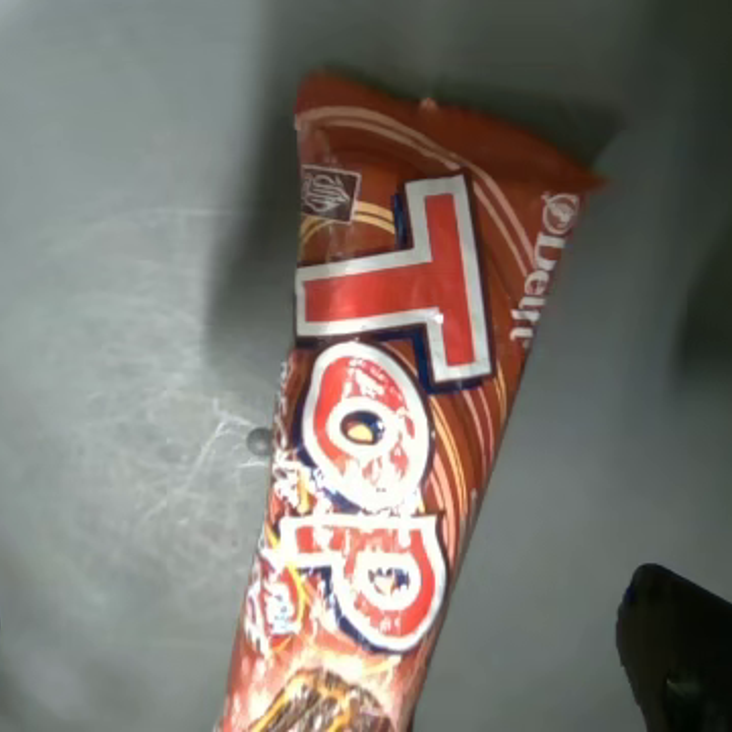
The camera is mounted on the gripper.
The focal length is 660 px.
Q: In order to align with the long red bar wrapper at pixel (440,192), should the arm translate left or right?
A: Right.
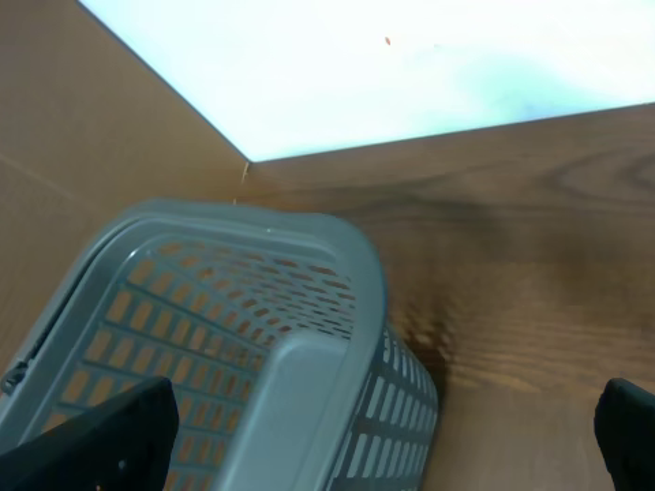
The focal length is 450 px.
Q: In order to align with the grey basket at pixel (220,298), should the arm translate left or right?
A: Left.
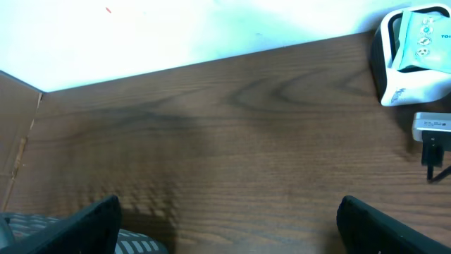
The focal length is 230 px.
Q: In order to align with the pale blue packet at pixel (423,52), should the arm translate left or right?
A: Right.
